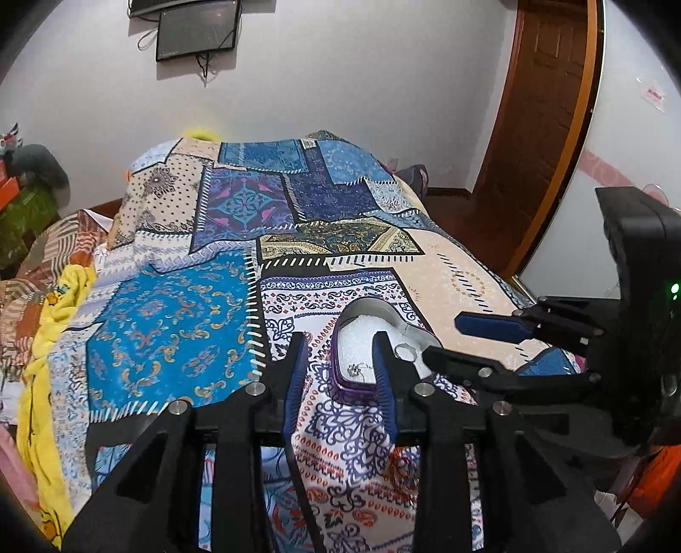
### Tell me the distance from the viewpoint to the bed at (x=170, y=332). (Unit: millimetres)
213 millimetres

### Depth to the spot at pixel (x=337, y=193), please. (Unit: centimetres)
61.9 centimetres

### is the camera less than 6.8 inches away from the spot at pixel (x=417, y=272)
no

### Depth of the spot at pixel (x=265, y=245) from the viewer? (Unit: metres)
0.370 metres

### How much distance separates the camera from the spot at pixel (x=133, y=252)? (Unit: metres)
0.351 metres

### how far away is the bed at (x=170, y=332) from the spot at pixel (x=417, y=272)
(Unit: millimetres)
307 millimetres

